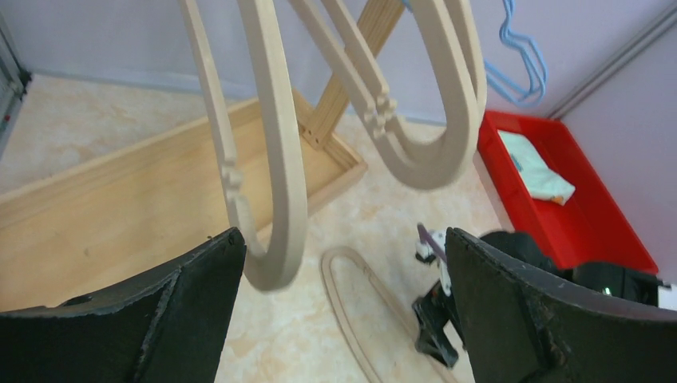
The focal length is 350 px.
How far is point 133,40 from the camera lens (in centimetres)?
58.2

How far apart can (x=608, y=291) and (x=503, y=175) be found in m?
0.49

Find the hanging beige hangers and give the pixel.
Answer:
(279, 159)

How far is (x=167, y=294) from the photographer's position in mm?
85

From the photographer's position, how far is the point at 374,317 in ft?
1.80

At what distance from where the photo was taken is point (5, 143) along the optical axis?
0.50 meters

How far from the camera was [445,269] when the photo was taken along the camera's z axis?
449 mm

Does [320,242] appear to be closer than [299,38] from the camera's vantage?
Yes

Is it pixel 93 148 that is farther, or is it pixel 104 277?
pixel 93 148

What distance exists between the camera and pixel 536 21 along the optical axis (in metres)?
0.69

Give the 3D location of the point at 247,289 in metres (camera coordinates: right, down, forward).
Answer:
(-0.142, 0.143, 0.504)

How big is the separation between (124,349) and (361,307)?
0.51 metres

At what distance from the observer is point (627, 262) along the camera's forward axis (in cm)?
77.8

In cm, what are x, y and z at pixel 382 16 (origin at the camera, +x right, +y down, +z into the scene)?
(4.9, -22.7, 44.5)

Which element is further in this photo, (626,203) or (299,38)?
(626,203)

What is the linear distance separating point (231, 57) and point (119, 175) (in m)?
0.29

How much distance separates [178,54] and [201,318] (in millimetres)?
643

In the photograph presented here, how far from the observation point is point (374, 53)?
1.593ft
